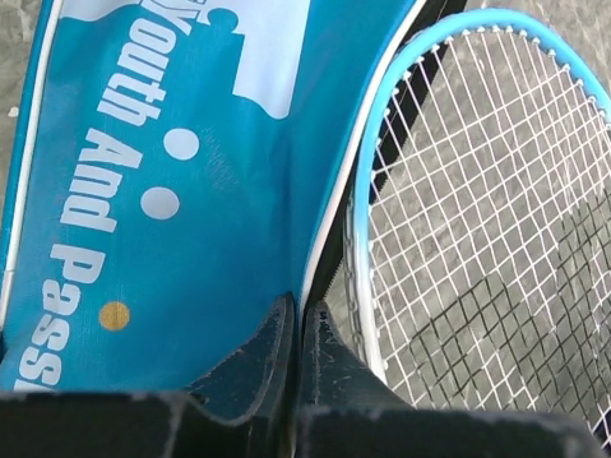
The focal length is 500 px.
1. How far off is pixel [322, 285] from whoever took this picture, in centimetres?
It's roughly 14.6 centimetres from the lens.
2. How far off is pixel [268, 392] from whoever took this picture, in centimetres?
It's roughly 8.0 centimetres from the lens.
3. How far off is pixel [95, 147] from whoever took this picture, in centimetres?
It's roughly 17.3 centimetres from the lens.
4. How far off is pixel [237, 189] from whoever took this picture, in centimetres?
It's roughly 17.5 centimetres from the lens.
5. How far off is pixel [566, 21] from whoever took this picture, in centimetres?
It's roughly 39.6 centimetres from the lens.
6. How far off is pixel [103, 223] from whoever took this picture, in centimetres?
It's roughly 16.9 centimetres from the lens.
